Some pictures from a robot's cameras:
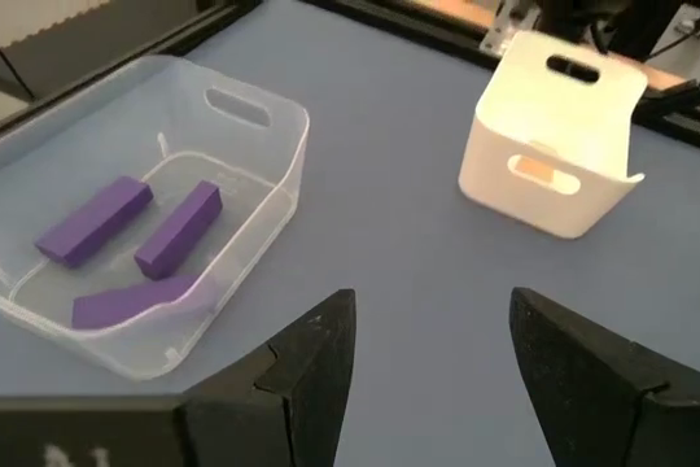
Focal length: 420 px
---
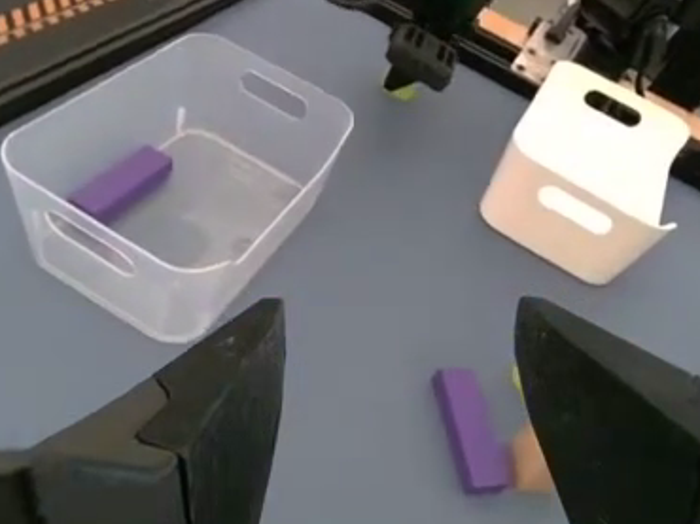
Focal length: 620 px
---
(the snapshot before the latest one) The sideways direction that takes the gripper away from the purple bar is right.
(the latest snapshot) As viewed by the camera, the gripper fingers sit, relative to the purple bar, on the left.
